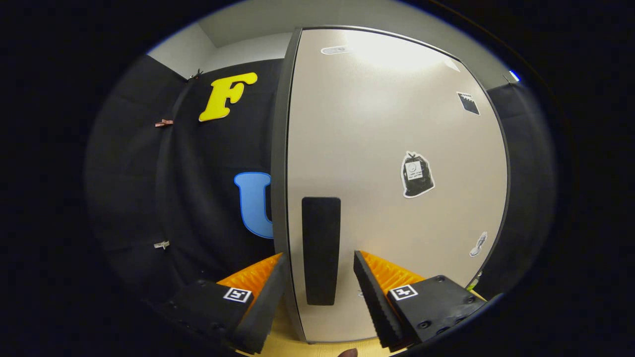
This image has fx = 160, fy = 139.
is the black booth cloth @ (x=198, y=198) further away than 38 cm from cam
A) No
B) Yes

B) Yes

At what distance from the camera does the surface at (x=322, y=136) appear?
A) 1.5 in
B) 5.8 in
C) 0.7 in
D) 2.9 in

B) 5.8 in

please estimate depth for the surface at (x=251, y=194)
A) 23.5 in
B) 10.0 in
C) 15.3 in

A) 23.5 in

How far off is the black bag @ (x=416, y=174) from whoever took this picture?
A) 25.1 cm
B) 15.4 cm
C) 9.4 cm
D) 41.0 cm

B) 15.4 cm

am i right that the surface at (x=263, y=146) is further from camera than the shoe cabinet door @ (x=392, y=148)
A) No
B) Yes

B) Yes

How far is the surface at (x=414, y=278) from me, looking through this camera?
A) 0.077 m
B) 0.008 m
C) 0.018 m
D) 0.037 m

A) 0.077 m

